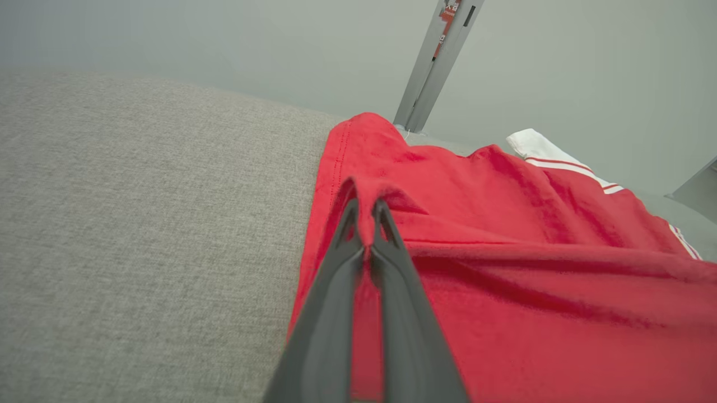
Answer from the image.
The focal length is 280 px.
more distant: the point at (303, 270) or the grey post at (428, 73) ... The grey post at (428, 73).
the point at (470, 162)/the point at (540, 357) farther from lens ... The point at (470, 162).
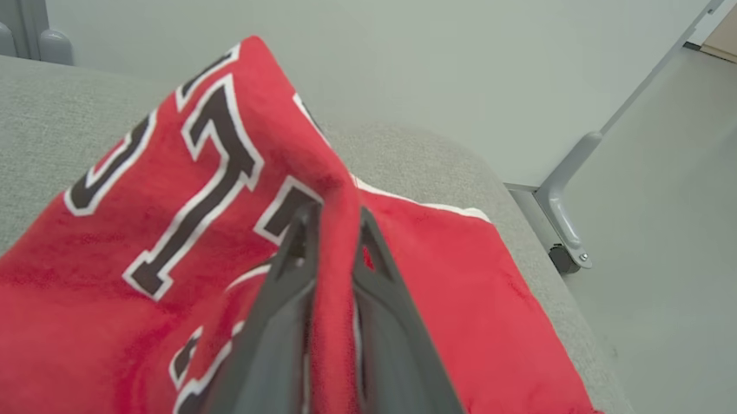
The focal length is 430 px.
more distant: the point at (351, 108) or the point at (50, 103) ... The point at (351, 108).
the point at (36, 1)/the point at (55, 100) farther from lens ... The point at (36, 1).
